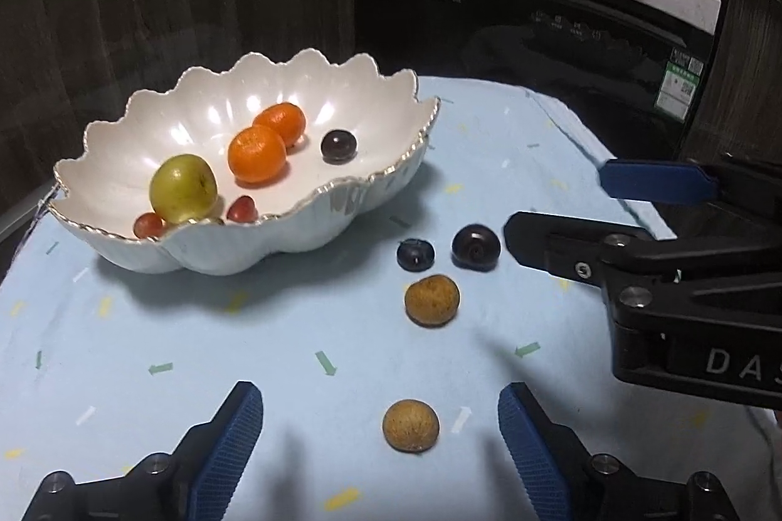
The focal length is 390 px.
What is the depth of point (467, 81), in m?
0.429
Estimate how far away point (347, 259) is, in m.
0.231
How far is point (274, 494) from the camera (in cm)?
14.0
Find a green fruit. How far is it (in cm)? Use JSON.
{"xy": [184, 186], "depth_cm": 21.3}
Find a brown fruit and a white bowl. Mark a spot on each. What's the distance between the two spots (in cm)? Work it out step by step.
Brown fruit: pixel (410, 427), depth ≈ 14.6 cm
White bowl: pixel (309, 205), depth ≈ 16.3 cm
Gap in the image plane ≈ 10.1 cm
Depth gap = 16.3 - 14.6 = 1.7 cm
Straight-line distance = √(gap in the image plane² + depth gap²) = √(10.1² + 1.7²) = 10.2 cm
